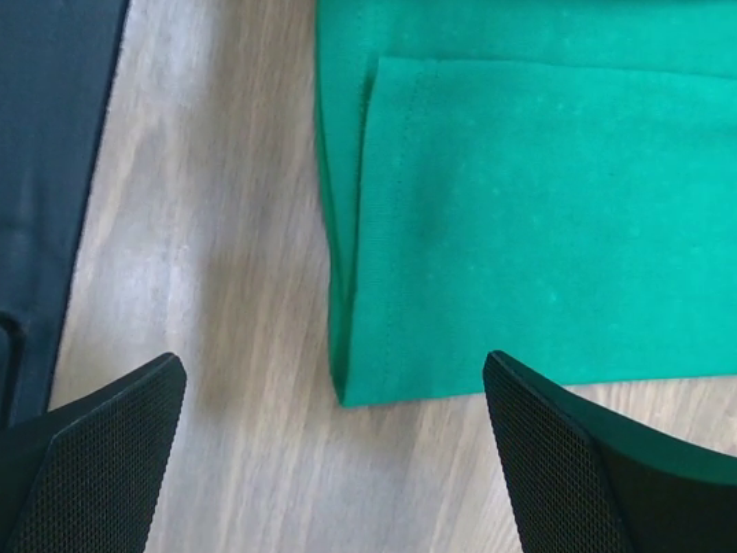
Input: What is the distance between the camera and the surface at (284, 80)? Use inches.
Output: 7 inches.
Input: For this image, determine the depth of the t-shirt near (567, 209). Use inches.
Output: 7 inches.
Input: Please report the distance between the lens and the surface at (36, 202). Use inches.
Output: 7 inches.
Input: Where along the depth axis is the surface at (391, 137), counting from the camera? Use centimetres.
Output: 18 centimetres.
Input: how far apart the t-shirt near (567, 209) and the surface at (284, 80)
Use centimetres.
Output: 10 centimetres.
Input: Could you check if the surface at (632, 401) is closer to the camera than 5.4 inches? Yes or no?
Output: No.
